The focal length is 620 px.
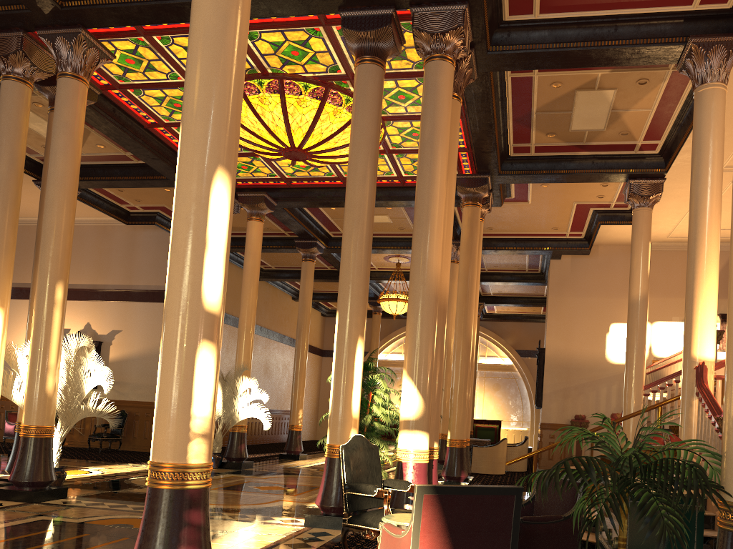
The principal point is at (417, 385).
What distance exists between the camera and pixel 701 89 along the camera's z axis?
7.38 metres

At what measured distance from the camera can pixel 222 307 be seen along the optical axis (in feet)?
12.4

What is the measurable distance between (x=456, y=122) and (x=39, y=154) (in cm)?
955

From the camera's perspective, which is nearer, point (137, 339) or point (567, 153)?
point (567, 153)

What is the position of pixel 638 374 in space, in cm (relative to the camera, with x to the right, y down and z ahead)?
(407, -19, 1136)

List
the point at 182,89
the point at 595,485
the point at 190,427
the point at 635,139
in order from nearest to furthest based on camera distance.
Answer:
the point at 595,485 → the point at 190,427 → the point at 182,89 → the point at 635,139

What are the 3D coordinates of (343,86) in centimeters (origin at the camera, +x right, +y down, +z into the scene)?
(-115, -449, 936)

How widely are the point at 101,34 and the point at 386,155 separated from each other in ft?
16.4

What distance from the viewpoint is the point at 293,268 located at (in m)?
21.4

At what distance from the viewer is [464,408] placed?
11573 mm

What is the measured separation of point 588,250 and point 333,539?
12.4 meters

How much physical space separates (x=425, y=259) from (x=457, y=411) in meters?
5.04

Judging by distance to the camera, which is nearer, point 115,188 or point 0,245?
point 0,245

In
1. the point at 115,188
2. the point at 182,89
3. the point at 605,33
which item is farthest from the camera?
the point at 115,188

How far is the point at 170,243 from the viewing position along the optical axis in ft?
12.2

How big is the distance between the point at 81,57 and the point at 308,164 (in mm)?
3886

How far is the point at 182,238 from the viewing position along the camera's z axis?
3664 mm

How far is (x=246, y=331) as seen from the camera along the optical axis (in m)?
13.3

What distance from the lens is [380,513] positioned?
517 cm

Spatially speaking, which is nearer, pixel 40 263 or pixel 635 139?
pixel 40 263

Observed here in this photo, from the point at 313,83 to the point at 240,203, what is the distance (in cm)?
485

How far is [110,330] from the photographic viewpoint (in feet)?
55.5

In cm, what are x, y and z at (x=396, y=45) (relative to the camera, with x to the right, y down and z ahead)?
(-28, -401, 734)
